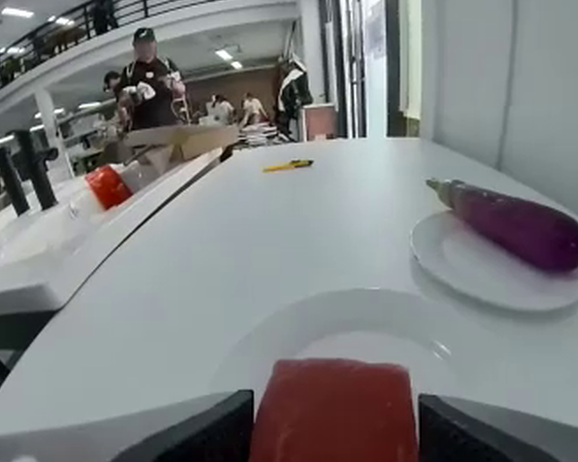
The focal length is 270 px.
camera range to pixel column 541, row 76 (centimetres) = 33.7
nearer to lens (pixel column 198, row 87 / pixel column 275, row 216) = pixel column 275, row 216
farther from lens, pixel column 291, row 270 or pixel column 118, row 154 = pixel column 118, row 154
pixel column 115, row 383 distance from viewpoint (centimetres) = 13.8
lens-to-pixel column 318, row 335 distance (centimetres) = 14.4
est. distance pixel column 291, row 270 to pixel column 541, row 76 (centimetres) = 58.3
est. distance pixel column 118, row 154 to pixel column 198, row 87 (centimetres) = 294.8
